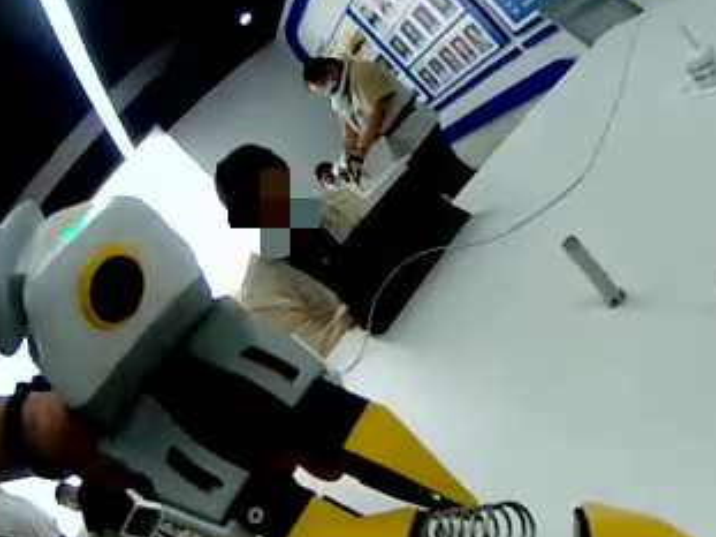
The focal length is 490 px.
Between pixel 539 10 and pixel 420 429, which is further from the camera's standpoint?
pixel 539 10

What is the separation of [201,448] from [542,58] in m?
3.02

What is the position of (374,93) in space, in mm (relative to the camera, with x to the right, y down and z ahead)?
(45, -848, 2268)

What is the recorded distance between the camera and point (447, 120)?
3.79m

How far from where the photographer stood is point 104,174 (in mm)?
4176

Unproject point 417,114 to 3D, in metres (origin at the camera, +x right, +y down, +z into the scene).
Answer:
(0.294, -0.833, 2.520)

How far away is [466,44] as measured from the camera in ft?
9.78

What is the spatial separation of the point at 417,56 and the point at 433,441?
3556 mm

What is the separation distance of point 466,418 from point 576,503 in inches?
5.61

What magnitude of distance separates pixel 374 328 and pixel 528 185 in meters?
0.28

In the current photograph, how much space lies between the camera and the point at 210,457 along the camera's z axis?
0.15 m

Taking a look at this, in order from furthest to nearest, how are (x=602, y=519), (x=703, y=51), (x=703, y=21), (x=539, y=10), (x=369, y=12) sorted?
(x=369, y=12) → (x=539, y=10) → (x=703, y=21) → (x=703, y=51) → (x=602, y=519)

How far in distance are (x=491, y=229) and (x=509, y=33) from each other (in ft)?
8.45

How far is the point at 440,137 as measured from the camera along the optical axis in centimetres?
257.3

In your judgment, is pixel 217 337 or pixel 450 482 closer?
pixel 450 482

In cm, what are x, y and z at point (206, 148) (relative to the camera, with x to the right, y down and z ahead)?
(-154.3, -114.1, 452.0)

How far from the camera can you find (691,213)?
0.28 metres

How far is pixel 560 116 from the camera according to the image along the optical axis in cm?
72.6

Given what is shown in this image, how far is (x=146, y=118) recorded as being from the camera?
4.36m

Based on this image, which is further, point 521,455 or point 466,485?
point 466,485

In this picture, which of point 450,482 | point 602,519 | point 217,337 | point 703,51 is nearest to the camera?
point 602,519

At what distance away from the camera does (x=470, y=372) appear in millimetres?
385

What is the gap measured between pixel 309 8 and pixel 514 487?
444.1 centimetres
